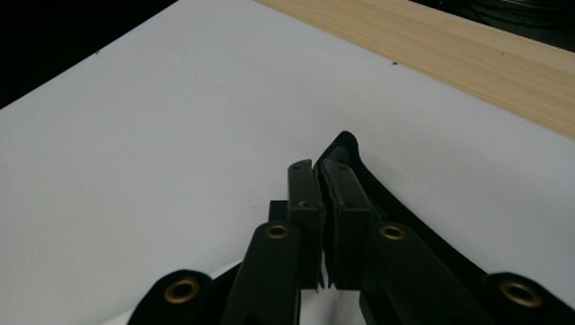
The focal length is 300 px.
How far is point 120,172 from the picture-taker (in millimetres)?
172

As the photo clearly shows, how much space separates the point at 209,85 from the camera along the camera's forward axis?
20.2cm

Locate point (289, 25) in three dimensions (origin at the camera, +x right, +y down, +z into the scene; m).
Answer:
(0.002, -0.106, 0.227)

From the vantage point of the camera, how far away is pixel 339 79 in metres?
0.19

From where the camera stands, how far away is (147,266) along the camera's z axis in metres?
0.14

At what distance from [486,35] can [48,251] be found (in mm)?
317

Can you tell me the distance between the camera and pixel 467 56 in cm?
21.3

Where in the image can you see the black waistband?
(353,152)

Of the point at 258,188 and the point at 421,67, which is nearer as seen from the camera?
the point at 258,188

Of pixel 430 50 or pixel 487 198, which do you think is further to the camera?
pixel 430 50

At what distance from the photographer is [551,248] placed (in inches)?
4.67

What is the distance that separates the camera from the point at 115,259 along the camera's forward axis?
143mm

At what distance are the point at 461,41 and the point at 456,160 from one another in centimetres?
12.9

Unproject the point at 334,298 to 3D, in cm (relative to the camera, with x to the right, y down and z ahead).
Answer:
(1.6, 4.8, 10.3)

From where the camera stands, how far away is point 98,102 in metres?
0.21

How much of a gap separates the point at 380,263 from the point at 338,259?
1.7 cm

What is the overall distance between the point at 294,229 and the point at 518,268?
0.341 ft

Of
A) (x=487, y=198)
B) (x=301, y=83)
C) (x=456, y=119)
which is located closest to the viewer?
(x=487, y=198)
